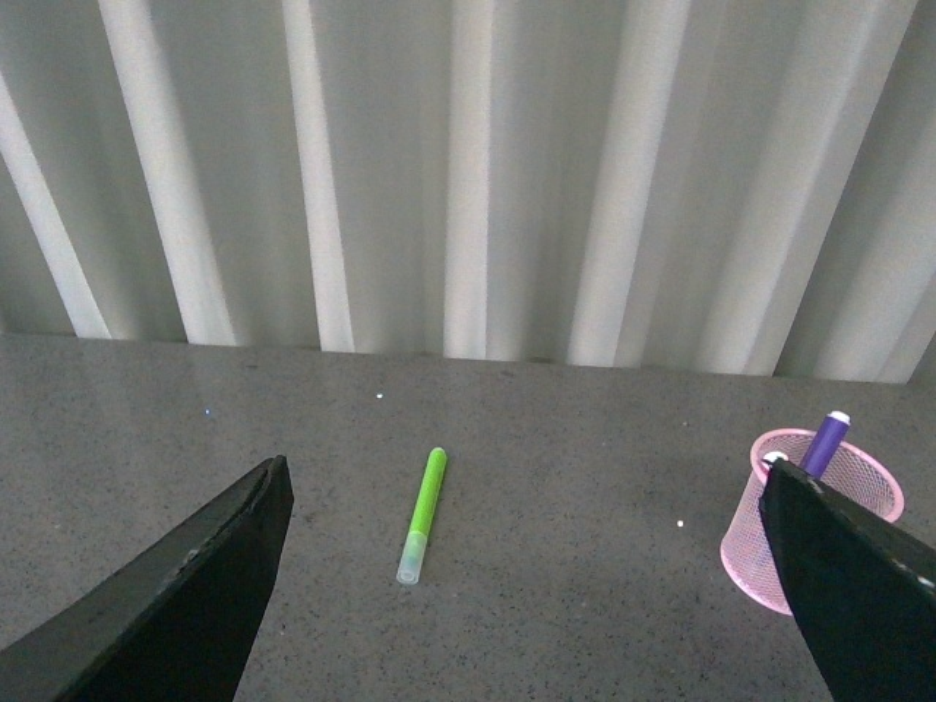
How far back from the lens is the purple pen?
a) 52 inches b) 25 inches c) 110 inches d) 12 inches
-> d) 12 inches
From the wrist camera, does the purple pen show up left or right of the gripper?
a) left b) right
-> b) right
